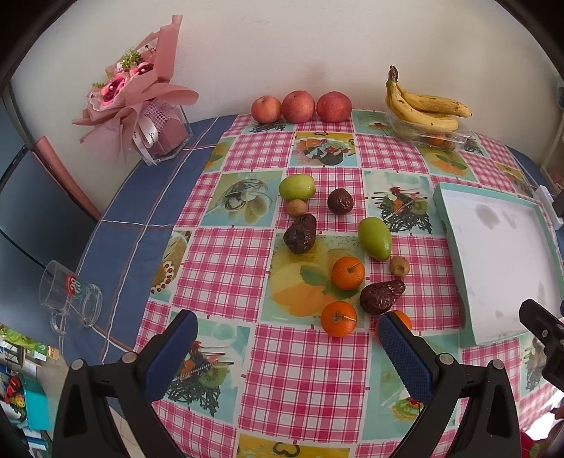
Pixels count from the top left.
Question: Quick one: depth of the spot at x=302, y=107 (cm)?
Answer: 39.2 cm

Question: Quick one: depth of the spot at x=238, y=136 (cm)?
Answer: 42.8 cm

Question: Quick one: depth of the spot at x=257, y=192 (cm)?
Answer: 33.3 cm

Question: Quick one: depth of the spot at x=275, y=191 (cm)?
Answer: 32.9 cm

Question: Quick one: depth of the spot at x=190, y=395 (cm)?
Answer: 19.0 cm

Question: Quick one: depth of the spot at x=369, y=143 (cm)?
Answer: 35.7 cm

